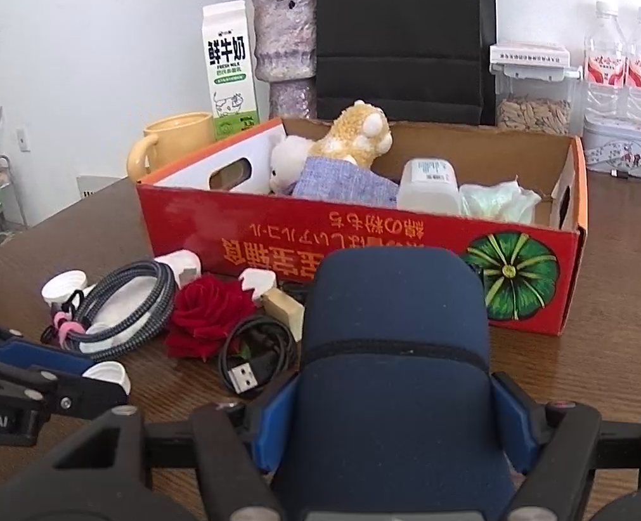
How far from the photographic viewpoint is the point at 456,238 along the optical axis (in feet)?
0.828

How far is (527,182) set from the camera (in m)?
0.431

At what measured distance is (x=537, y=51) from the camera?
0.473 metres

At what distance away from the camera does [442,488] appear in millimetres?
93

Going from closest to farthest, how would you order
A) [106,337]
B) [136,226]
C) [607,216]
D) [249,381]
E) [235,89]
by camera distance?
[249,381], [106,337], [607,216], [136,226], [235,89]

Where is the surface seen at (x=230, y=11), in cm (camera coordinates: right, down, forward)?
(-15.7, -39.5, 67.3)

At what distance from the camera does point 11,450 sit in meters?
0.212

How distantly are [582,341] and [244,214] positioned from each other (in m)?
0.232

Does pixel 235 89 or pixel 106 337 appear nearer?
pixel 106 337

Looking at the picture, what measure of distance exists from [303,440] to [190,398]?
6.14 inches

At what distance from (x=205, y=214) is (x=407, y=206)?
14.4 cm

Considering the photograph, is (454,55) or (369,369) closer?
(369,369)

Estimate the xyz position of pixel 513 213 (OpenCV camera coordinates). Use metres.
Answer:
(0.132, -0.033, 0.304)

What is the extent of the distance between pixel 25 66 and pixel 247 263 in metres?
1.534

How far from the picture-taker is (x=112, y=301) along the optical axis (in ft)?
1.028

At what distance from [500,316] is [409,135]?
263mm

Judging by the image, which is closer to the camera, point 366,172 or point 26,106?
point 366,172

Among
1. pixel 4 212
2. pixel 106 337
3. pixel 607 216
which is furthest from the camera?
pixel 4 212

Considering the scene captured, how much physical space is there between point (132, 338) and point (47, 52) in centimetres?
140.5

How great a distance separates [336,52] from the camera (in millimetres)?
657

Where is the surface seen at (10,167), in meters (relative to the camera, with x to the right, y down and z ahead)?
(-1.284, -0.376, 1.597)

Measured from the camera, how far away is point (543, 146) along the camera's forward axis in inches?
16.02

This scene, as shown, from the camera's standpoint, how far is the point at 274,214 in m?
0.304
